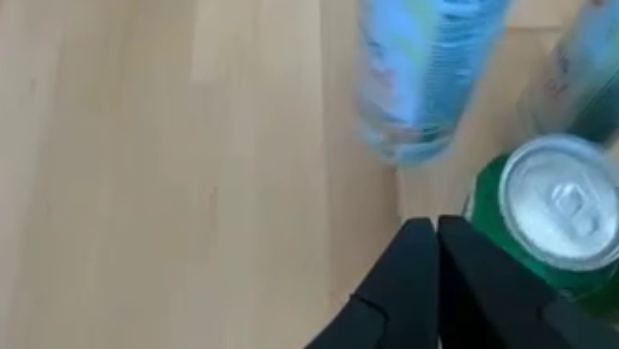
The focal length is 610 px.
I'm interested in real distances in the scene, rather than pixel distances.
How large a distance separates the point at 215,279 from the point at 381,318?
322 millimetres

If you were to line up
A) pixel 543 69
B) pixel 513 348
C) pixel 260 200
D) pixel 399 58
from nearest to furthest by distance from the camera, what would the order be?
pixel 513 348
pixel 399 58
pixel 543 69
pixel 260 200

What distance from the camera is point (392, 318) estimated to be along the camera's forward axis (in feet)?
0.224

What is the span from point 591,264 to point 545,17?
31.6 cm

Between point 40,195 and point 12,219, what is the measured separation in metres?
0.021

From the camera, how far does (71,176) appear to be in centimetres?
40.7

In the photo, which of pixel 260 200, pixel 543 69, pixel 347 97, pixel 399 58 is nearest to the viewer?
pixel 399 58

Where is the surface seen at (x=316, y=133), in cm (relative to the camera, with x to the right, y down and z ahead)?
(0.6, -2.9, 42.5)

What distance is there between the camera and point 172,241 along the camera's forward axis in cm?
39.0

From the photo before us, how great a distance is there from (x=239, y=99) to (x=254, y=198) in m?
0.078

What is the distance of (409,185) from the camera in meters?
0.362

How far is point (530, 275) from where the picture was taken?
8.0 cm

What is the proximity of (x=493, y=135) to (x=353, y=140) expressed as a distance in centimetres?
9.8

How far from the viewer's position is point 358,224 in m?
0.397

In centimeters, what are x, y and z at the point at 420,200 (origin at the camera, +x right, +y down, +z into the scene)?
(6.7, 1.5, 35.8)

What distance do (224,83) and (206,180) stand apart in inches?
3.06

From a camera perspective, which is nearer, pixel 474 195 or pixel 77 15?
pixel 474 195

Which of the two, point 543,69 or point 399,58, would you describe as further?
point 543,69

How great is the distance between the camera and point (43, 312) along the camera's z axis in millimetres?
369

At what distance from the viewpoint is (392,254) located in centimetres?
8.9

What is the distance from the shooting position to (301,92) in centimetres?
44.1

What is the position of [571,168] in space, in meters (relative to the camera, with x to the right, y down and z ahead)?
(0.105, -0.002, 0.233)
